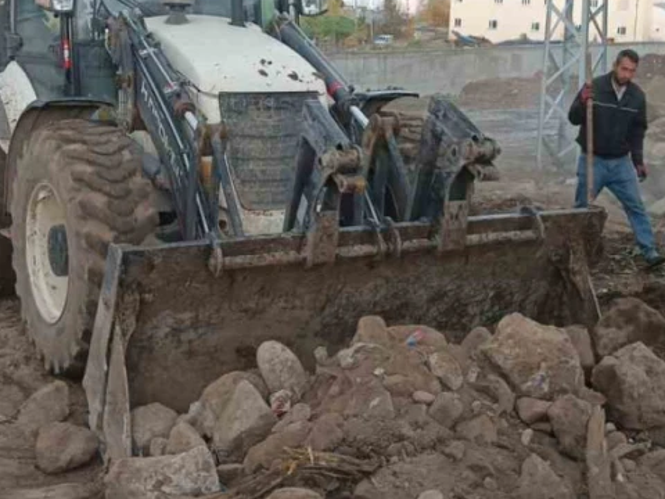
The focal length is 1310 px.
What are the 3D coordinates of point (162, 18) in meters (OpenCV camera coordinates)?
(-0.93, -1.27, 7.14)

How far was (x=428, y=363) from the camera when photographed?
5363 millimetres

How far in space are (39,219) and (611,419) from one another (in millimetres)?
3119

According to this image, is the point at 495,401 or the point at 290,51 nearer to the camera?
the point at 495,401

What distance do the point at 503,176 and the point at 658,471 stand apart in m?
9.51

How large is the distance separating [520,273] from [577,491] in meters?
1.83

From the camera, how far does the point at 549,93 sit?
51.2 feet

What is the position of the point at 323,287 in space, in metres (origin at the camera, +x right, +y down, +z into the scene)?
(-0.04, 0.17, 5.93)

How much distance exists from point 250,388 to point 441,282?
129 centimetres

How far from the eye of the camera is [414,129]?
722 centimetres

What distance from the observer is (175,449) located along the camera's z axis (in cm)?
521

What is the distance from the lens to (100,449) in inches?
219

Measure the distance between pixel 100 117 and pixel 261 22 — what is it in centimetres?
113

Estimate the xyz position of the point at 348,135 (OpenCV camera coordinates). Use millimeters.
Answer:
(82, -587, 6681)

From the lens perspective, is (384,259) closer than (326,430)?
No

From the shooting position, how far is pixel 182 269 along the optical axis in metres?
5.57

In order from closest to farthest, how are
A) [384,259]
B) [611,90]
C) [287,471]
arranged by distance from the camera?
[287,471] → [384,259] → [611,90]

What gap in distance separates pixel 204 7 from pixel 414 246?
7.51ft

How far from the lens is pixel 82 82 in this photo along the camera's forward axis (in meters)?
7.37

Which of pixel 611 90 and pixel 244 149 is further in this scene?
pixel 611 90

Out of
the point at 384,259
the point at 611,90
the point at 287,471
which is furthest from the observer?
the point at 611,90

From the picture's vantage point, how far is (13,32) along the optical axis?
795cm

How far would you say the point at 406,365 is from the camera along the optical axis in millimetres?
5310
